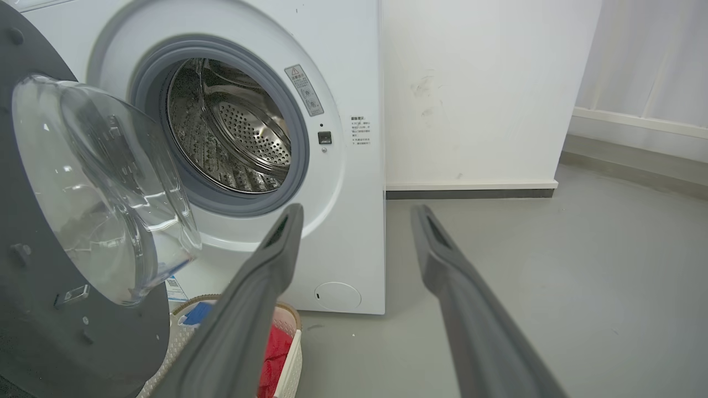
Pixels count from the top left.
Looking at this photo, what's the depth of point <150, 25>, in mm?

around 409 mm

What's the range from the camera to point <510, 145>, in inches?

around 40 in

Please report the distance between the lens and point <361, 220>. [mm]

around 526 mm

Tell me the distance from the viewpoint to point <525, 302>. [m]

around 0.70 m

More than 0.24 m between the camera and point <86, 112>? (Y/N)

Y

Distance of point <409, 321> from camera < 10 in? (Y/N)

N

